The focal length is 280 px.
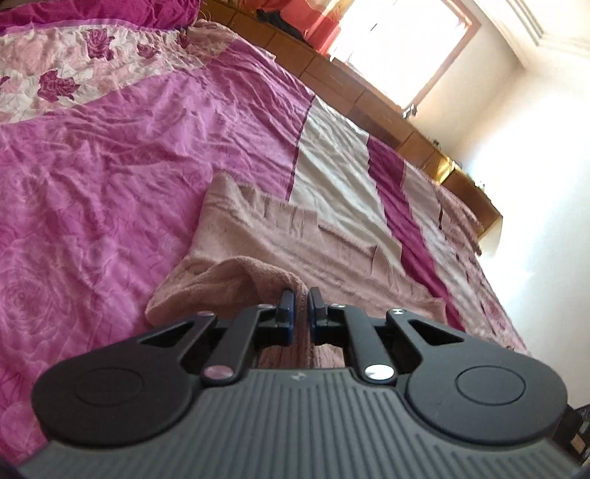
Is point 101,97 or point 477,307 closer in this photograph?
point 101,97

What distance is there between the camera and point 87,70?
0.353 m

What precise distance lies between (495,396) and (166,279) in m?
0.241

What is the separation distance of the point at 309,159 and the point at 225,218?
1.237ft

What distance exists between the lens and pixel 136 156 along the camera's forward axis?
12.26 inches

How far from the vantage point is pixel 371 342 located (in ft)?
0.241

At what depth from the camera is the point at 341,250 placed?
0.449 metres

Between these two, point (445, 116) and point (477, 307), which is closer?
point (477, 307)

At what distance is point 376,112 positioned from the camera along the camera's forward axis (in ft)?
7.237

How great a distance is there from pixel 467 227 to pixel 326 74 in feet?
5.392

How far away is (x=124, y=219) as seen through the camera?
23.7cm

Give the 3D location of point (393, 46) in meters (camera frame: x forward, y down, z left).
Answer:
(2.243, -1.842, -0.965)

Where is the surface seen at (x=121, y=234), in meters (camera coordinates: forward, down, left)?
(0.223, 0.007, 0.170)

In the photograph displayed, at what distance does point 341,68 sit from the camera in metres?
1.999

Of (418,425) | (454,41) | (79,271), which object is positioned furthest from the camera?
(454,41)

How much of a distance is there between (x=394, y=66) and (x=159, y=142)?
110.22 inches

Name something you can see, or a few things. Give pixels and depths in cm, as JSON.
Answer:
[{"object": "bed", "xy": [111, 154], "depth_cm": 28.8}, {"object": "pink knitted cardigan", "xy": [280, 239], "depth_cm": 35.9}]

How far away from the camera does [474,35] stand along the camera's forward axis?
1.970m
